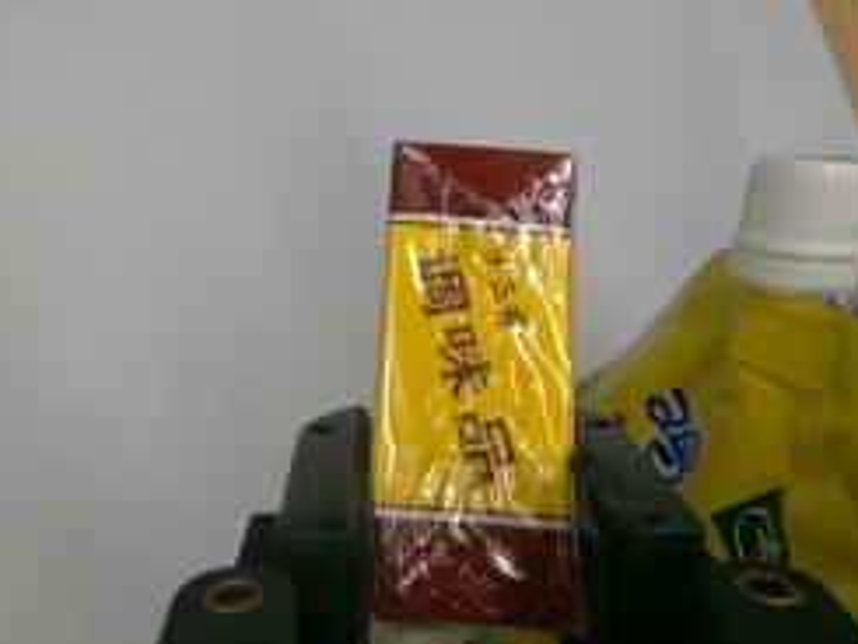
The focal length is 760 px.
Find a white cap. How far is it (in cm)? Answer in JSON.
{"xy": [807, 215], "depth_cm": 12.1}
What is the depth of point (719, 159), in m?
0.38
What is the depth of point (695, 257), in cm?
36.3
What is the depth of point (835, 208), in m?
0.12
